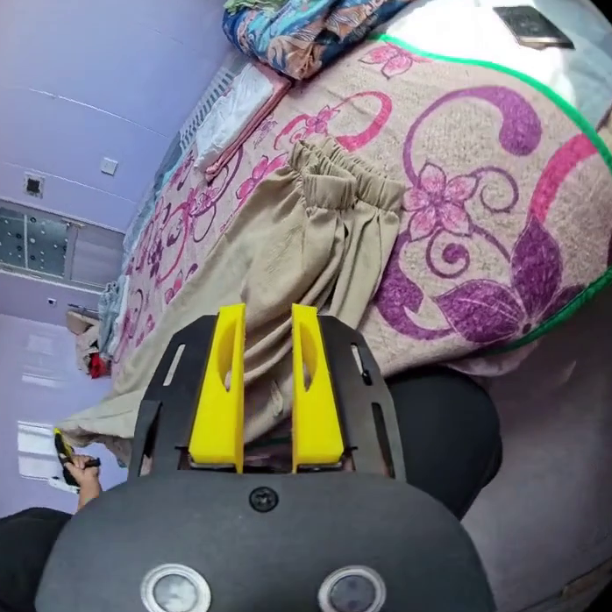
[request] What's the distance to pixel (153, 199) from the camera position in inches? Roughly is fine.
[reply] 42 in
[request] Given 10 in, is pixel (168, 289) nearer the camera than that? Write 1 for yes and 0 for no.
[reply] 0
[request] Distance of pixel (67, 266) from the lens in inches? Roughly is fine.
[reply] 58 in
